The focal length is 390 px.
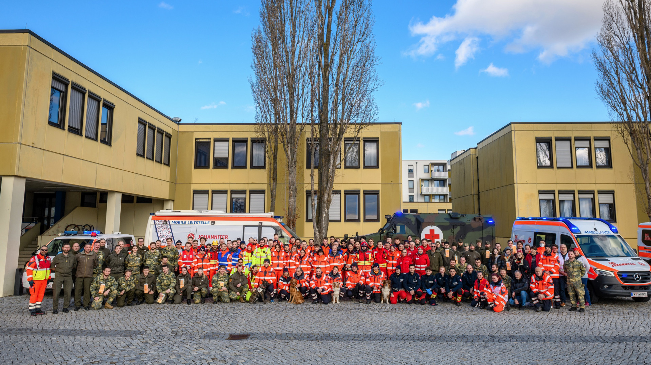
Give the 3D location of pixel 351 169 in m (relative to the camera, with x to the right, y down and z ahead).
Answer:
(1.38, -0.71, 20.86)

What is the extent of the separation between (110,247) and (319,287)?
6.54 meters

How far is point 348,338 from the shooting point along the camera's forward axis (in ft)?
23.0

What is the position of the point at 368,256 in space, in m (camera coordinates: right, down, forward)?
(1.26, 2.15, 11.25)

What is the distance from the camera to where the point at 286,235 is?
1348 centimetres

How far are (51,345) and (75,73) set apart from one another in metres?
10.6

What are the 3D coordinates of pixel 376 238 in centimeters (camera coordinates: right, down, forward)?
(202, 219, 1518)

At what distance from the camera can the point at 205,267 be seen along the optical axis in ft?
36.7

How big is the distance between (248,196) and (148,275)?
10827 mm

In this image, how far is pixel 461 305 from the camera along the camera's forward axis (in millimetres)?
10414

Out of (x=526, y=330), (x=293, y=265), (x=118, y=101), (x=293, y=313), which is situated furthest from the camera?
(x=118, y=101)

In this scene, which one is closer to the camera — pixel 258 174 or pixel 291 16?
pixel 291 16

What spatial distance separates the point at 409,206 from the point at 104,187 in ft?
151

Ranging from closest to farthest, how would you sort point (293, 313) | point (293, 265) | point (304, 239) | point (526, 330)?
1. point (526, 330)
2. point (293, 313)
3. point (293, 265)
4. point (304, 239)

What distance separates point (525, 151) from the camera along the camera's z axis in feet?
68.8

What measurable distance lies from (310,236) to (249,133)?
6629 millimetres

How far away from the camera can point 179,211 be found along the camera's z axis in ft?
44.1

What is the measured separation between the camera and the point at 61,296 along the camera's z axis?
11.4 m

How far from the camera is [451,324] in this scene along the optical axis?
823 cm

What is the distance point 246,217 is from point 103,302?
16.0 ft

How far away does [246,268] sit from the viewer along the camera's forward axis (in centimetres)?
1110

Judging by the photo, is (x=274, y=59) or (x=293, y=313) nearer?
(x=293, y=313)
